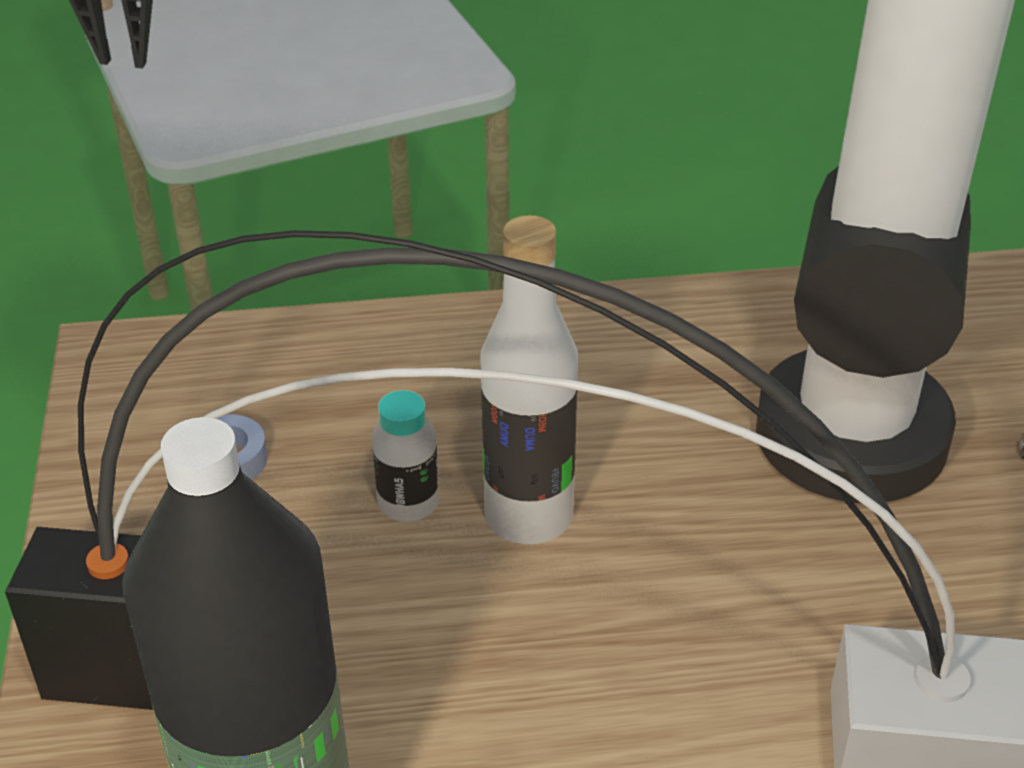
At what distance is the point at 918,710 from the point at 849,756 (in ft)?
0.150

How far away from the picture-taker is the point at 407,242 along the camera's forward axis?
71.5cm

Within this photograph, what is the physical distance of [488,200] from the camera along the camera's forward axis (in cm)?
187.0

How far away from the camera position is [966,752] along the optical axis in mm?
818

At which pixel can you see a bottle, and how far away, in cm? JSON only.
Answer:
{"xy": [232, 617], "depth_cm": 64.2}

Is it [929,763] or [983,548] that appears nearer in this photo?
[929,763]

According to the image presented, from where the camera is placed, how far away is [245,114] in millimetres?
1724

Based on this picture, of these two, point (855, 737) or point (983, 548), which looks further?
point (983, 548)

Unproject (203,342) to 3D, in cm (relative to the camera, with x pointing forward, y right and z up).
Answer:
(116.1, -23.6, 3.2)

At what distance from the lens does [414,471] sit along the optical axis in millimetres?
989

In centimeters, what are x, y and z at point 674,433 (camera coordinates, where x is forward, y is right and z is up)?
(108.2, 11.6, -3.5)

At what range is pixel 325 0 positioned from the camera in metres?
1.930

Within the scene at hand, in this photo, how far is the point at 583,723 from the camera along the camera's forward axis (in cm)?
89.5

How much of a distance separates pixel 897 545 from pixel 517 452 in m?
0.251

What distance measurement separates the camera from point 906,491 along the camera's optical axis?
1.023 metres

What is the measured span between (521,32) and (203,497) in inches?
90.54

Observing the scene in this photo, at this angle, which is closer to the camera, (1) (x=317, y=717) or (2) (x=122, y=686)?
(1) (x=317, y=717)

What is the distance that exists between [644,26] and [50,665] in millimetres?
2173
